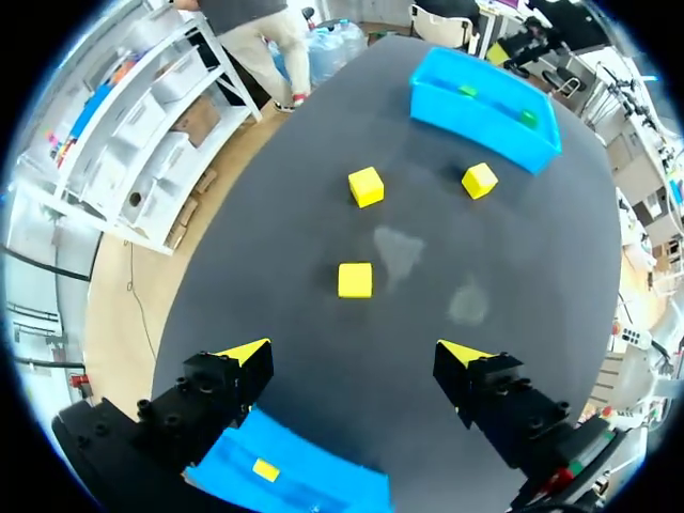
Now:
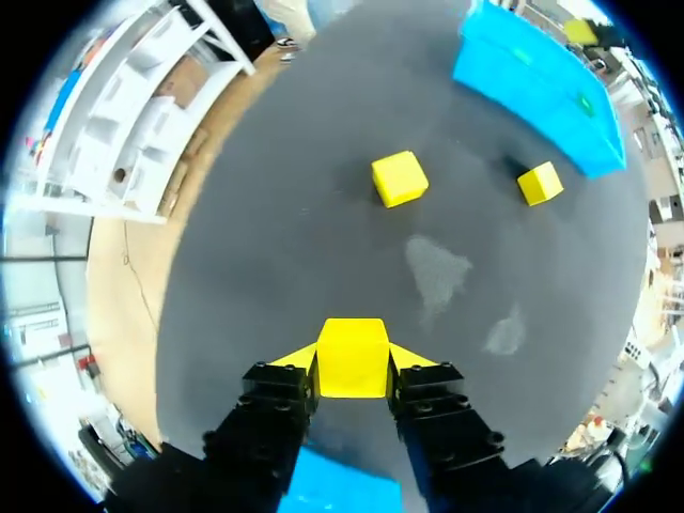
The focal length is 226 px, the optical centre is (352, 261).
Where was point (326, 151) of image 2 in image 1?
[318, 173]
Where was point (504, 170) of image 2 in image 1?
[451, 176]
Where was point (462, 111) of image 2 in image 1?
[416, 139]
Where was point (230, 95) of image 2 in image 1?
[237, 139]
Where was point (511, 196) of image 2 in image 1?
[457, 193]
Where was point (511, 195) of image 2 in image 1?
[457, 193]
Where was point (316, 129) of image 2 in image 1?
[311, 159]
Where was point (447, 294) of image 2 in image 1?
[408, 267]
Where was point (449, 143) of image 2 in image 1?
[404, 162]
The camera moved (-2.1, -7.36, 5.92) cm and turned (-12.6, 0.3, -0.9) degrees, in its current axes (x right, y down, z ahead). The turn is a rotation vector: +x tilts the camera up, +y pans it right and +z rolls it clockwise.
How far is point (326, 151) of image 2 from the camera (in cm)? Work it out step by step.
In image 1: (318, 173)
Lens distortion: too large to triangulate
Depth ≈ 18.7 cm
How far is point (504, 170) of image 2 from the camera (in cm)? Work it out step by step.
In image 1: (451, 176)
Lens distortion: too large to triangulate
Depth ≈ 16.9 cm
